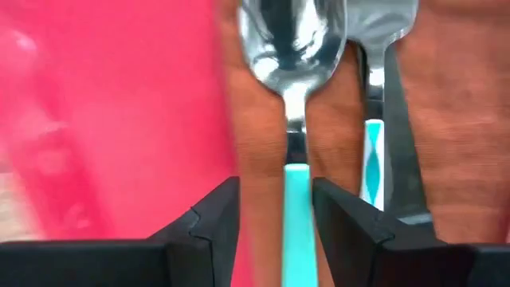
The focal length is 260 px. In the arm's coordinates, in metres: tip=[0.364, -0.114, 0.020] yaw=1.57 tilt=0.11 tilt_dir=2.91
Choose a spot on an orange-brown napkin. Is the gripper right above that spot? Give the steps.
Orange-brown napkin: pixel (259, 136)
Spot straight below the gripper: (279, 188)
Gap right in the image ≈ -0.008 m
Gap up in the image ≈ 0.021 m
Image right, in the arm's axes = (cos(yaw), sin(yaw)) = (cos(1.57), sin(1.57)) = (0.001, 1.000)
Image up, in the arm's axes = (-sin(yaw), cos(yaw)) = (-1.000, 0.001)
Move = gap right × image right + gap up × image up = -0.008 × (0.001, 1.000) + 0.021 × (-1.000, 0.001) = (-0.021, -0.008) m
Goal = tip + move = (0.364, -0.114) + (-0.021, -0.008) = (0.343, -0.122) m
Distance to move = √((-0.021)² + (-0.008)²) = 0.022 m
Lined up (within 0.02 m)? 0.022 ≥ 0.02, so no
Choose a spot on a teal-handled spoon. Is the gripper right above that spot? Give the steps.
Teal-handled spoon: pixel (294, 48)
Spot straight below the gripper: (279, 188)
Gap right in the image ≈ 0.006 m
Gap up in the image ≈ 0.057 m
Image right, in the arm's axes = (cos(yaw), sin(yaw)) = (cos(1.57), sin(1.57)) = (0.001, 1.000)
Image up, in the arm's axes = (-sin(yaw), cos(yaw)) = (-1.000, 0.001)
Move = gap right × image right + gap up × image up = 0.006 × (0.001, 1.000) + 0.057 × (-1.000, 0.001) = (-0.057, 0.006) m
Goal = tip + move = (0.364, -0.114) + (-0.057, 0.006) = (0.307, -0.108) m
Distance to move = √((-0.057)² + 0.006²) = 0.057 m
Lined up (within 0.02 m)? 0.057 ≥ 0.02, so no
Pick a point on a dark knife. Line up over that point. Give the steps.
Dark knife: pixel (402, 159)
Spot straight below the gripper: (279, 188)
Gap right in the image ≈ 0.051 m
Gap up in the image ≈ 0.012 m
Image right, in the arm's axes = (cos(yaw), sin(yaw)) = (cos(1.57), sin(1.57)) = (0.001, 1.000)
Image up, in the arm's axes = (-sin(yaw), cos(yaw)) = (-1.000, 0.001)
Move = gap right × image right + gap up × image up = 0.051 × (0.001, 1.000) + 0.012 × (-1.000, 0.001) = (-0.012, 0.051) m
Goal = tip + move = (0.364, -0.114) + (-0.012, 0.051) = (0.352, -0.063) m
Distance to move = √((-0.012)² + 0.051²) = 0.052 m
Lined up before the move (within 0.02 m)? 0.052 ≥ 0.02, so no
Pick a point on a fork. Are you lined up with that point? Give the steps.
Fork: pixel (385, 19)
Spot straight below the gripper: (279, 188)
Gap right in the image ≈ 0.040 m
Gap up in the image ≈ 0.067 m
Image right, in the arm's axes = (cos(yaw), sin(yaw)) = (cos(1.57), sin(1.57)) = (0.001, 1.000)
Image up, in the arm's axes = (-sin(yaw), cos(yaw)) = (-1.000, 0.001)
Move = gap right × image right + gap up × image up = 0.040 × (0.001, 1.000) + 0.067 × (-1.000, 0.001) = (-0.067, 0.040) m
Goal = tip + move = (0.364, -0.114) + (-0.067, 0.040) = (0.297, -0.074) m
Distance to move = √((-0.067)² + 0.040²) = 0.078 m
Lined up (within 0.02 m)? 0.078 ≥ 0.02, so no
